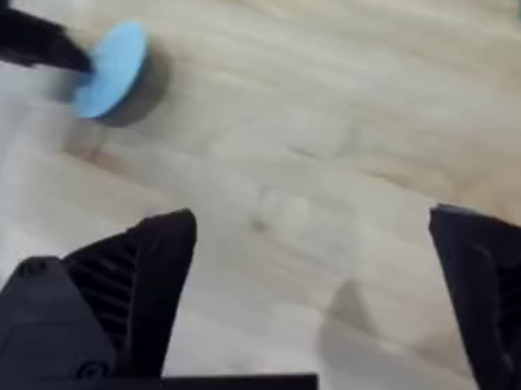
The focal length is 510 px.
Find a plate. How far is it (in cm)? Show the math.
Position in the image: (114, 68)
Edges: (92, 118), (131, 22)
Size in the image = sqrt((131 - 92)^2 + (118 - 22)^2) = 104 px
Actual size ≈ 11.4 cm
Distance = focal length * actual size / size in the image = 510 * 11.4 / 104 = 55.9 cm
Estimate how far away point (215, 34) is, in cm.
56.1
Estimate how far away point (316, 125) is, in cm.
51.1
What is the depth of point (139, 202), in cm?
51.8
